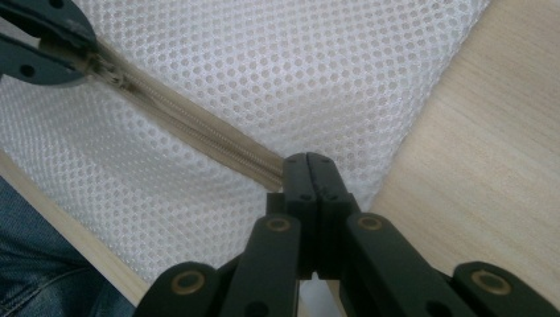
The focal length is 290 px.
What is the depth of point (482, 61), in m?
0.10
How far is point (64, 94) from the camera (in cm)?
12.5
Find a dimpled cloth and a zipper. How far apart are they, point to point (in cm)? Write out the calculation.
Dimpled cloth: at (313, 70), depth ≈ 11.0 cm
Zipper: at (184, 118), depth ≈ 11.6 cm
Gap across the image ≈ 5.5 cm
Depth gap = 11.6 − 11.0 = 0.6 cm
Total distance = √(gap across the image² + depth gap²) = √(5.5² + 0.6²) = 5.5 cm
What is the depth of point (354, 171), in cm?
10.2
